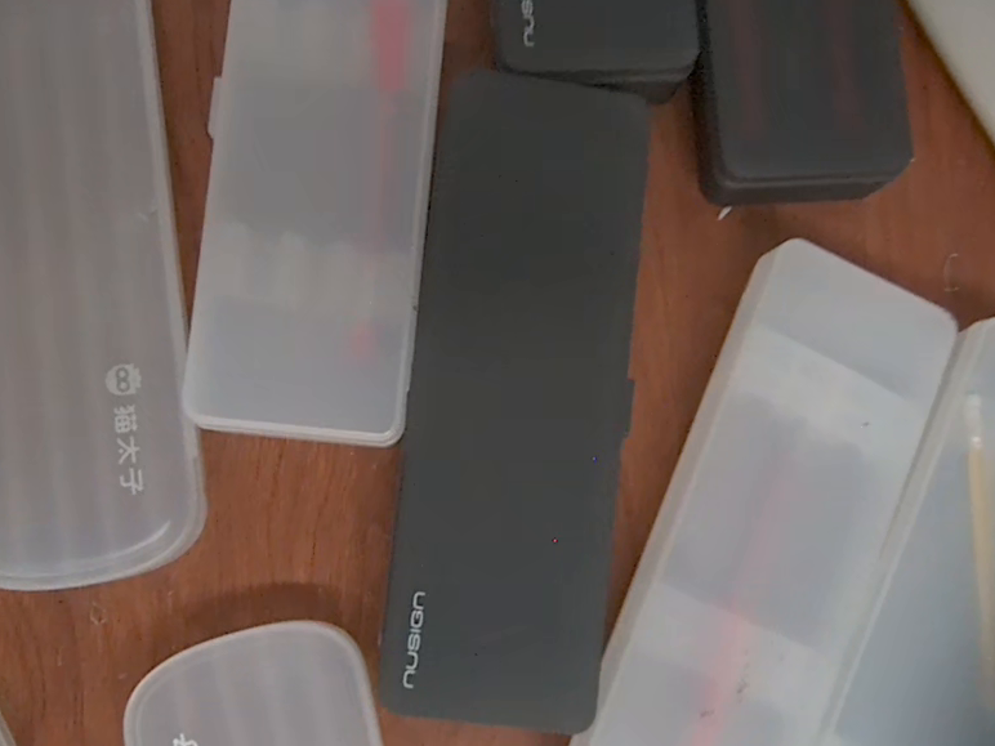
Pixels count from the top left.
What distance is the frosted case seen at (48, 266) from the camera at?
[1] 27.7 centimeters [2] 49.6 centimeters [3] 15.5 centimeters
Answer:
1
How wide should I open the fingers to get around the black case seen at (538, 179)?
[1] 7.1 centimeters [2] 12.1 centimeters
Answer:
1
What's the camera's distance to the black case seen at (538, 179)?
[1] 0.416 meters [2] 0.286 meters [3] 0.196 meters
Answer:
2
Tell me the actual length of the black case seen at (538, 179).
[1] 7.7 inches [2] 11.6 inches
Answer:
1
